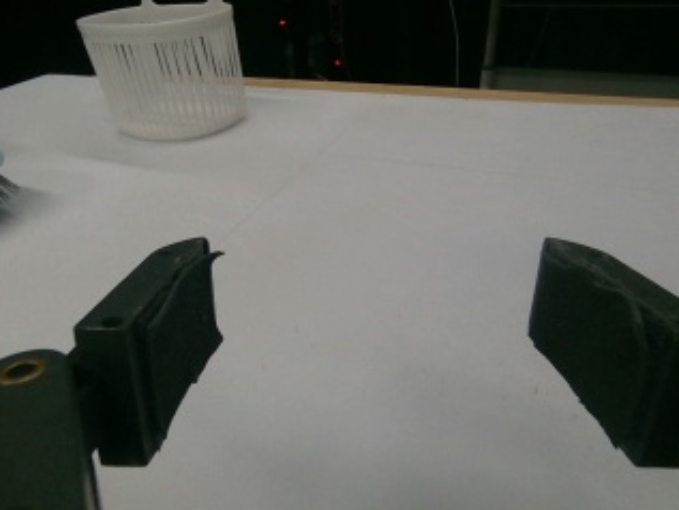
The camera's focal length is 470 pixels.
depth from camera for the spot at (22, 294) about 9.4 in
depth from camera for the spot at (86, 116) about 19.0 in
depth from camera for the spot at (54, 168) about 14.7 in
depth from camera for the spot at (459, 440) about 6.1 in
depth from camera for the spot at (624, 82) about 57.5 in
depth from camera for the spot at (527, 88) about 62.6 in
